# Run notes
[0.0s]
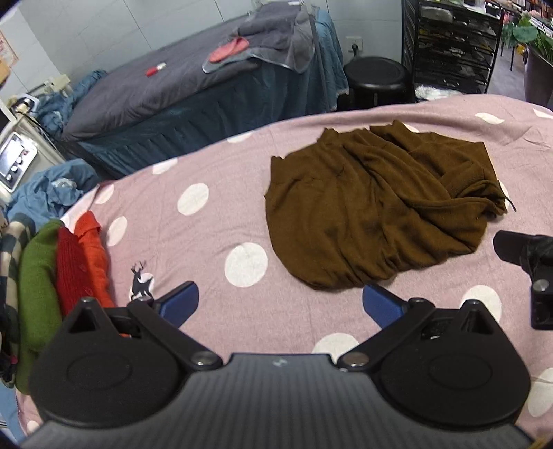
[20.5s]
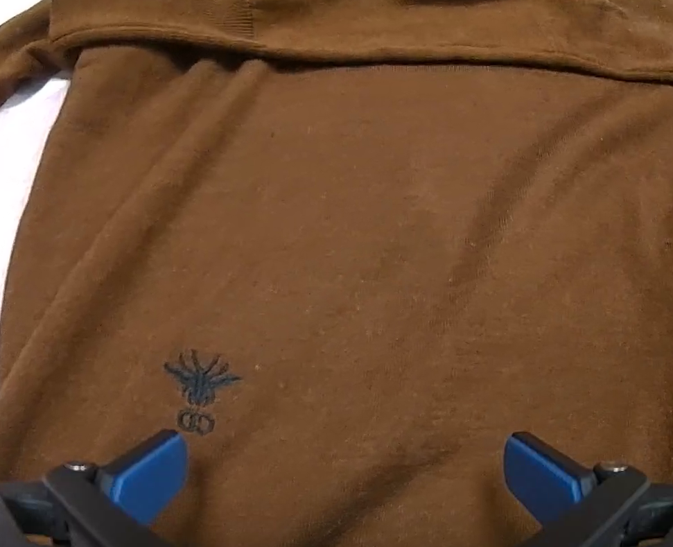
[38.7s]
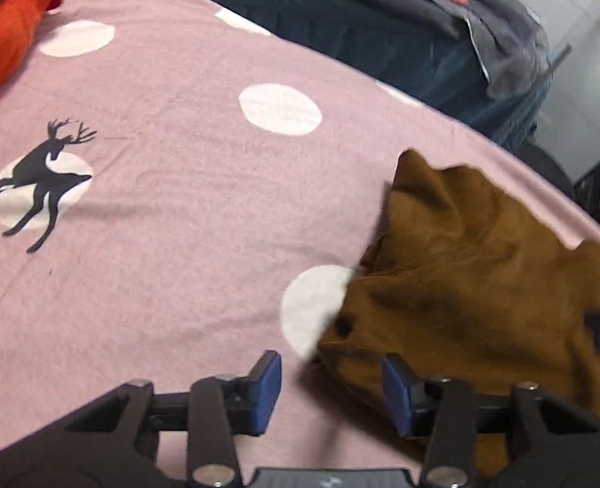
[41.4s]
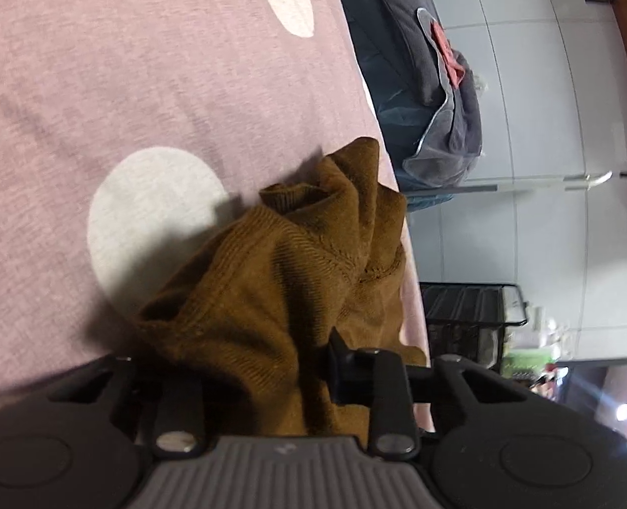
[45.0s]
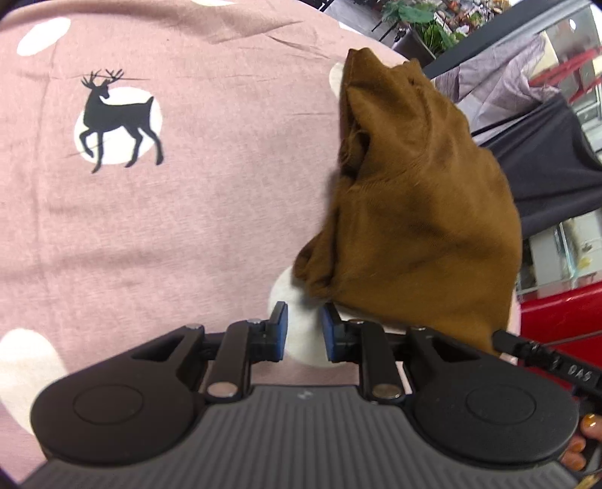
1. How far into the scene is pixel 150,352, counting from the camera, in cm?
Roughly 7.5 centimeters.
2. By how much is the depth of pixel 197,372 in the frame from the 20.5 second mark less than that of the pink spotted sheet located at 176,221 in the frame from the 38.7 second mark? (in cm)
3.4 centimeters.
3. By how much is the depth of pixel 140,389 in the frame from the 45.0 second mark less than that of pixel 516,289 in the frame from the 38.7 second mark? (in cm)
19.7 centimeters.
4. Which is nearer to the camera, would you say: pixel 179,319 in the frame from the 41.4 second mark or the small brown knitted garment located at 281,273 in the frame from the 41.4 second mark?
Pixel 179,319 in the frame from the 41.4 second mark.
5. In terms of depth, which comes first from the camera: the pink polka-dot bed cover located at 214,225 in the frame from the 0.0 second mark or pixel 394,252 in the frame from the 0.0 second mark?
Pixel 394,252 in the frame from the 0.0 second mark.
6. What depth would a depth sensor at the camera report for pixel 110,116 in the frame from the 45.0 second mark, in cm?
Roughly 13.6 centimeters.
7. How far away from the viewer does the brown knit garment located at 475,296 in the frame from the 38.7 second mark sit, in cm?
Roughly 23.6 centimeters.
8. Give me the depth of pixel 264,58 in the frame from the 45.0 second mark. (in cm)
Roughly 20.9 centimeters.
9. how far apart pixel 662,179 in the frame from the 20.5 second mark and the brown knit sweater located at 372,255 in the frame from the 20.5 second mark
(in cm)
Roughly 15.8 centimeters.
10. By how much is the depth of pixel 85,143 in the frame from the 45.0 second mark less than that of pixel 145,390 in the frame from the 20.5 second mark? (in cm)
5.2 centimeters.
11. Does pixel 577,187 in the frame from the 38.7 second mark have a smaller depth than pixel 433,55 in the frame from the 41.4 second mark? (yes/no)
No.
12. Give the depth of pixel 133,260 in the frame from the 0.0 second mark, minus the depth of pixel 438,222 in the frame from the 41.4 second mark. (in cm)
-91.1 centimeters.
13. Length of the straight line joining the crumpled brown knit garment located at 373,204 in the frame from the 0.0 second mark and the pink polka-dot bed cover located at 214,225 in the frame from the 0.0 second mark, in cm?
Roughly 24.0 centimeters.
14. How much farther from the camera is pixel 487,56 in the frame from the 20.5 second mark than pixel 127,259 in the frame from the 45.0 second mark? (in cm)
11.0 centimeters.
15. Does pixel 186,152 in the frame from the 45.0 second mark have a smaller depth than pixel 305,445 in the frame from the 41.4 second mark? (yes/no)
No.
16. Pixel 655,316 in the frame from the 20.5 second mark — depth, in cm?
Roughly 19.5 centimeters.
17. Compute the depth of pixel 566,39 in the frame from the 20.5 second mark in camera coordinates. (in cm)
Roughly 24.7 centimeters.
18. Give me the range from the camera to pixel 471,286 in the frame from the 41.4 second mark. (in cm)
Roughly 119.9 centimeters.
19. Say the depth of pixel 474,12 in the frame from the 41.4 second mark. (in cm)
Roughly 100.8 centimeters.
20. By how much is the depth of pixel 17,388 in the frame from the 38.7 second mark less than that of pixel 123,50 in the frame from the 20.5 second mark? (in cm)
9.2 centimeters.
